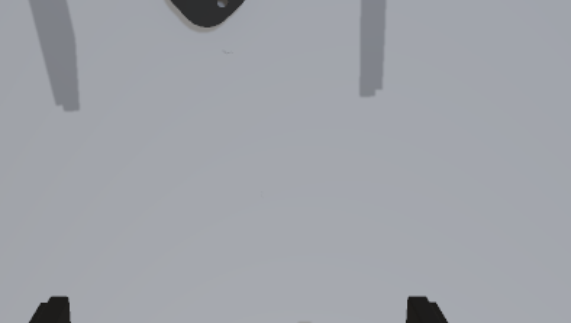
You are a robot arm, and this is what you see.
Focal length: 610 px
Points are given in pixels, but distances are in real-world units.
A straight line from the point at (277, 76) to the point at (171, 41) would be 4.1cm long.
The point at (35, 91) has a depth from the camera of 21.6cm.
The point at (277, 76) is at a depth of 22.5cm.
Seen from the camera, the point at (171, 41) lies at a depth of 21.7cm.
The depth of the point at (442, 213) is 24.7cm.
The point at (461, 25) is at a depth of 22.8cm.
